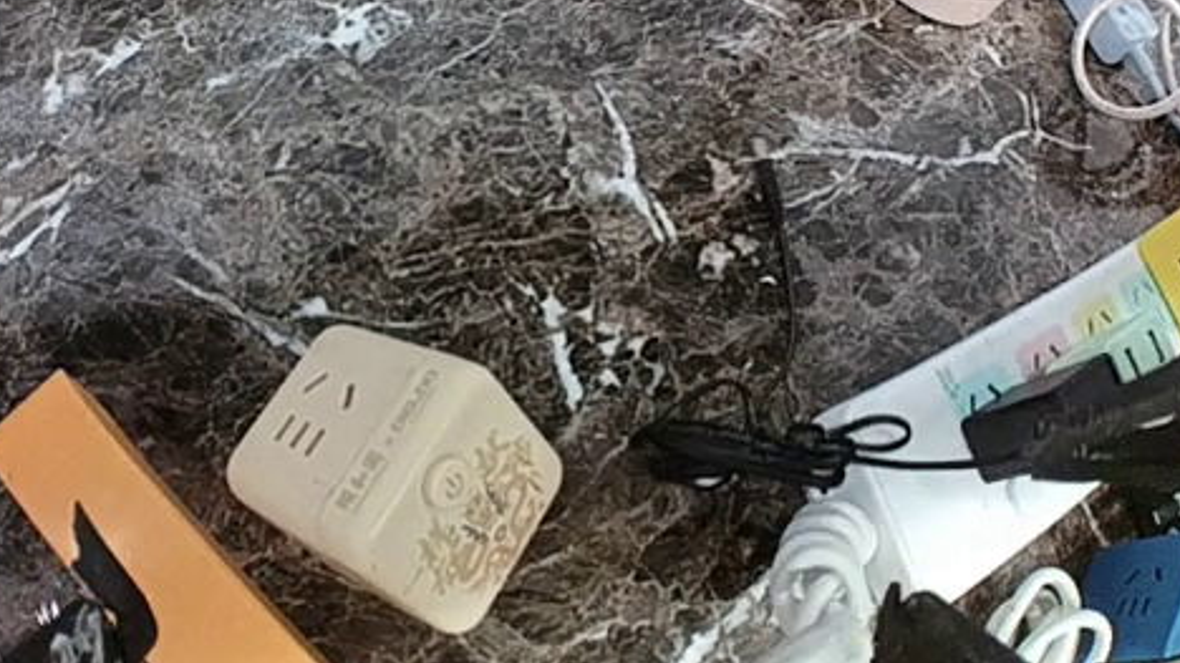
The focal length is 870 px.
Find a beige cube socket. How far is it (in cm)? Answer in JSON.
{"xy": [389, 455], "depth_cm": 18.5}
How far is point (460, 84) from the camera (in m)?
0.321
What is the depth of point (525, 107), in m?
0.323
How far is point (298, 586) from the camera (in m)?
0.234
